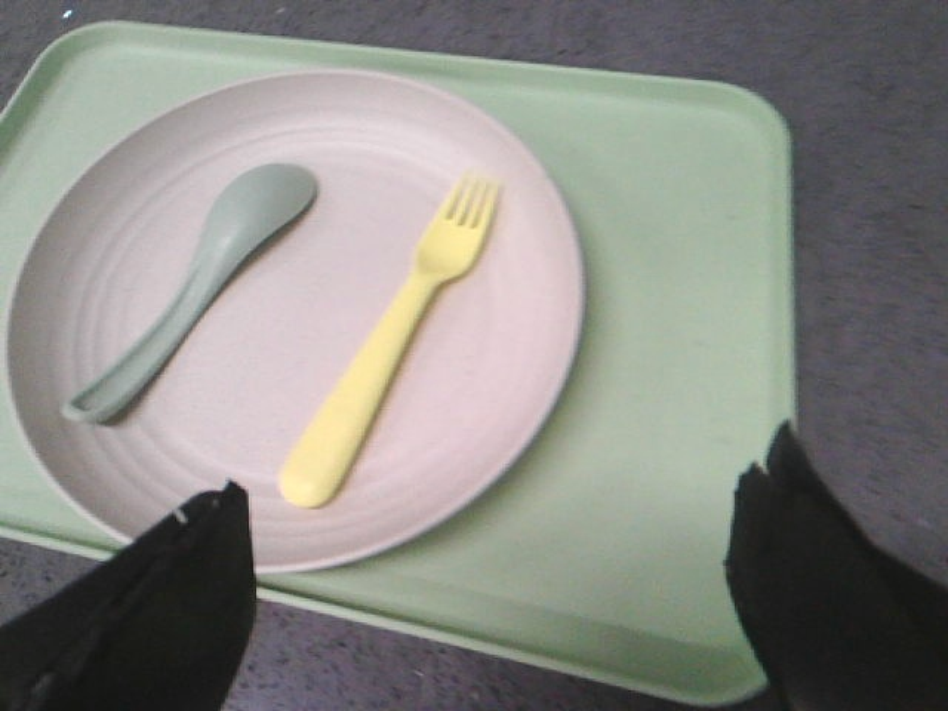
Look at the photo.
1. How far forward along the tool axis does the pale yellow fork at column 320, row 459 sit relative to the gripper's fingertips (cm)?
13.8 cm or so.
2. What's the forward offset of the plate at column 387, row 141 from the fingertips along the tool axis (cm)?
25.5 cm ahead.
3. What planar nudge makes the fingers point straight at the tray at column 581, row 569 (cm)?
3.6 cm to the right and 9.6 cm down, roughly.
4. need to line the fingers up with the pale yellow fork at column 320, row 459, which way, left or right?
Left, I think.
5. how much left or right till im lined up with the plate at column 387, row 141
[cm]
About 4.3 cm to the left, I think.
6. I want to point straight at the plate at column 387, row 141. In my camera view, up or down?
Camera frame says up.
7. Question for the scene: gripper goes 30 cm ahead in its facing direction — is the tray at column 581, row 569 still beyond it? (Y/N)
N
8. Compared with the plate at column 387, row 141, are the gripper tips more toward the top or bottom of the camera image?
The gripper tips are nearer the bottom of the camera image than the plate at column 387, row 141.
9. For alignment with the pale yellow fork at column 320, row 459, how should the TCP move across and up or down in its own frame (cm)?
The sideways and vertical offset from the gripper's axis to the pale yellow fork at column 320, row 459 is 5.9 cm to the left and 6.6 cm down.
